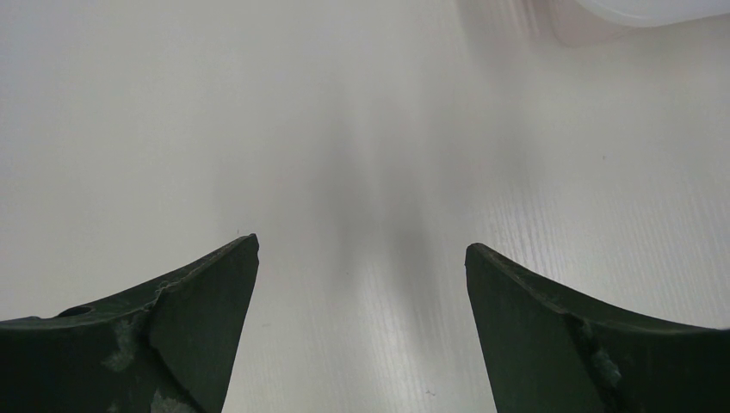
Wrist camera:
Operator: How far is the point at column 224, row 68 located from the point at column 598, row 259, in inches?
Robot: 12.3 inches
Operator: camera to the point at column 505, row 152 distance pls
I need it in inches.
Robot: 10.2 inches
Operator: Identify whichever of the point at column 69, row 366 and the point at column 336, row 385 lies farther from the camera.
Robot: the point at column 336, row 385
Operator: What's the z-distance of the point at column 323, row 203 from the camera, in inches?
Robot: 11.0 inches
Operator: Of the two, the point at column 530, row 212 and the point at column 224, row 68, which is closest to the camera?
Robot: the point at column 530, row 212
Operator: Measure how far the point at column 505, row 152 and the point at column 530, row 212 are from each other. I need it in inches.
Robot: 1.8 inches
